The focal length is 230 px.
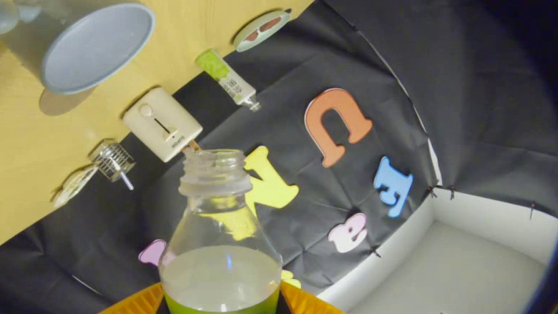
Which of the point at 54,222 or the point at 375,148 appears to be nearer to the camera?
the point at 54,222

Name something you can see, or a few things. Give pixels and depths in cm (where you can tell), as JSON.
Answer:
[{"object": "juice bottle", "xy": [221, 277], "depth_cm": 8.3}, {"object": "grey cup", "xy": [77, 33]}, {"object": "green-capped tube", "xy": [227, 76], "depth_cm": 51.8}, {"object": "round coaster", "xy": [262, 30]}, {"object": "cream-coloured box", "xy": [160, 123]}, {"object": "wire strainer", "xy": [112, 161]}]

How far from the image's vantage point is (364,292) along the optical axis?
53.18 inches

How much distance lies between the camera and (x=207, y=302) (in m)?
0.077

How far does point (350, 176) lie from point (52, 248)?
4.596 feet

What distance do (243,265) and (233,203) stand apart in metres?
0.032

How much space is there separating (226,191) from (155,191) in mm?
748

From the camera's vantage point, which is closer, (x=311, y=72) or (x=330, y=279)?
(x=311, y=72)

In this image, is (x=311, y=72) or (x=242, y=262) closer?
(x=242, y=262)

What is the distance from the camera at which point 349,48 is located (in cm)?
87.7

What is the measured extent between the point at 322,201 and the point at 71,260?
3.829ft

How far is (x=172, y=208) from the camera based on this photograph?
74.7 centimetres

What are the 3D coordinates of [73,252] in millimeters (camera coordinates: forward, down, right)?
(594, 440, -852)

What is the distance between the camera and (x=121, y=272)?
693 mm

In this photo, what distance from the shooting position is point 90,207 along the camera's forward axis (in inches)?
24.71

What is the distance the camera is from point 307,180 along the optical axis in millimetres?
905

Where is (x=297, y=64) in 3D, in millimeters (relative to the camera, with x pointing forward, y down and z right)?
(814, -404, 87)

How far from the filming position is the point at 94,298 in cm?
55.7
